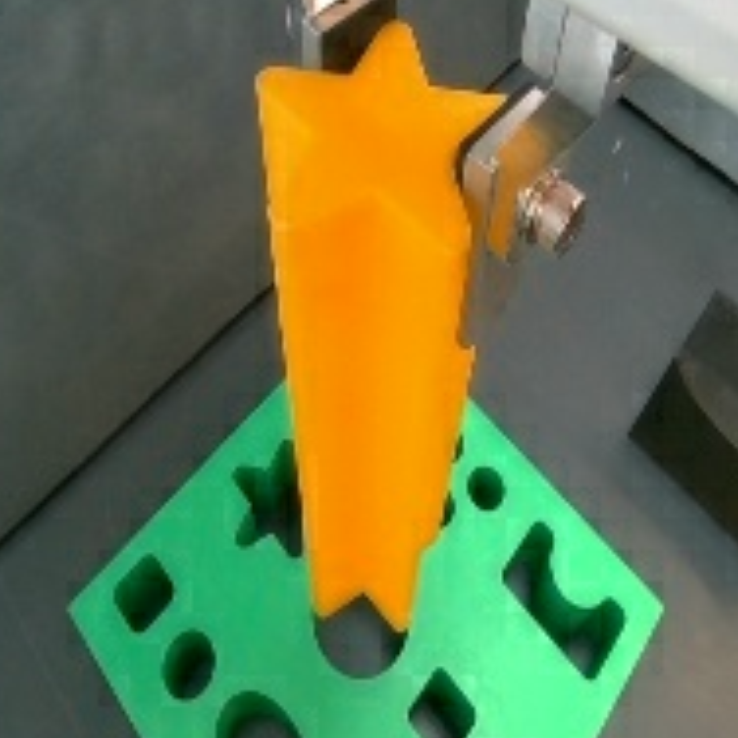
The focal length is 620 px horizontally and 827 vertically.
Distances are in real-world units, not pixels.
distance from the spot at pixel column 531, row 673 to the spot at pixel column 555, row 673 is roughly 12 mm
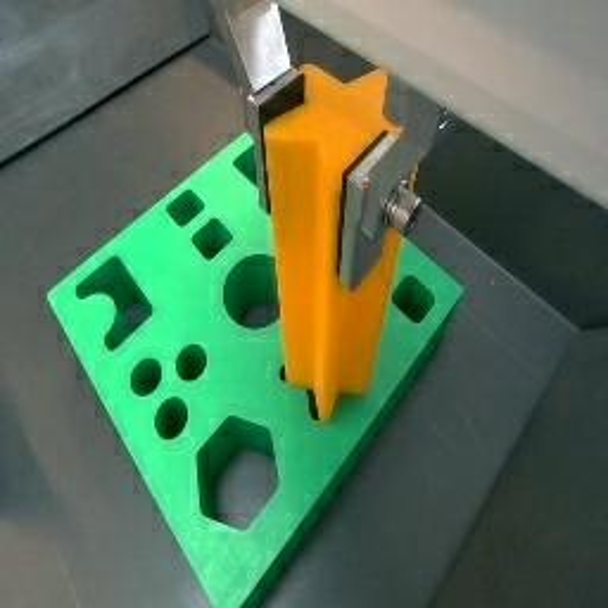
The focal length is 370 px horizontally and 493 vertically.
distance from the spot at pixel column 229, row 222 to the spot at pixel column 262, row 547 is roughly 192 mm
